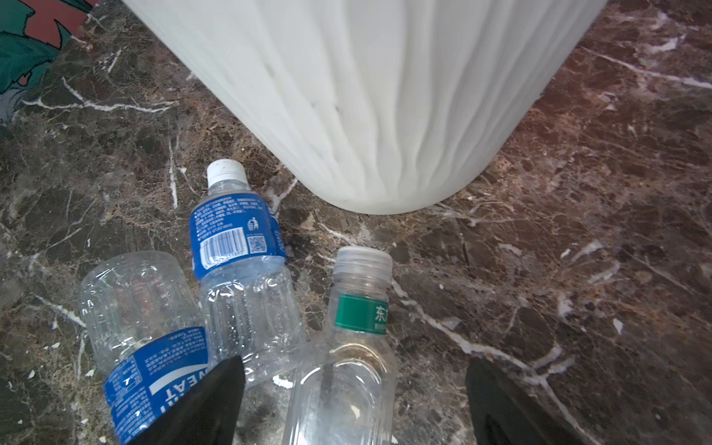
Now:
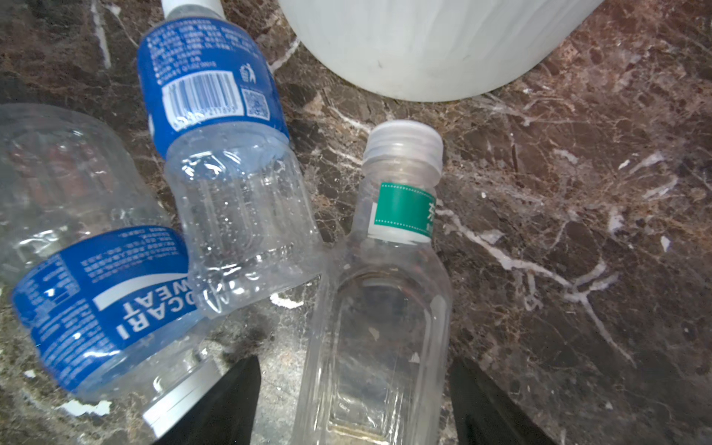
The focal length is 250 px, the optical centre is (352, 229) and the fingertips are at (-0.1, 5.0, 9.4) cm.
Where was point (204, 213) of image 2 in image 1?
[219, 325]
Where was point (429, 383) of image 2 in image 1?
out of view
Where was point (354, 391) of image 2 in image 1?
out of view
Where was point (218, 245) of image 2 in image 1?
[226, 347]
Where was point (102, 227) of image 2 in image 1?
[160, 333]
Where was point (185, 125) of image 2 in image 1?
[211, 266]
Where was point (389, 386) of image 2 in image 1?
out of view
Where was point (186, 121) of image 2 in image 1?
[212, 263]
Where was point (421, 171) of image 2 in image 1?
[372, 283]
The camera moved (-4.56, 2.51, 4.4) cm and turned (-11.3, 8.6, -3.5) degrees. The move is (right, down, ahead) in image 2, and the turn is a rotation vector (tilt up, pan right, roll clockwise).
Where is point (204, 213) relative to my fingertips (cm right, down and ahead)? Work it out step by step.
Same point in image 1: (219, 325)
Lens distortion: small, but non-square pixels can throw off triangulation
Depth by eye ≈ 9.9 cm
Right of the camera = (x - centre x) · depth / focal length = (204 - 352) · 9.9 / 250 = -5.9 cm
Down from the camera = (y - centre y) · depth / focal length = (213 - 229) · 9.9 / 250 = -0.6 cm
From the fingertips = (right, down, depth) - fingertips = (-5.9, -0.6, 9.9) - (-0.1, 5.0, 9.4) = (-5.8, -5.6, 0.5) cm
Is that point where the fingertips would close? no
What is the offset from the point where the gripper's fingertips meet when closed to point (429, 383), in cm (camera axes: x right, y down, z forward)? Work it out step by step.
Same point in image 1: out of view, so can't triangulate
Depth by eye ≈ 10.0 cm
Right of the camera ≈ 3.1 cm
Down from the camera ≈ 5.8 cm
From the fingertips = (right, down, depth) - fingertips = (3.1, 5.8, 10.0) - (-0.1, 5.0, 9.4) = (3.2, 0.8, 0.6) cm
Is that point where the fingertips would close? maybe
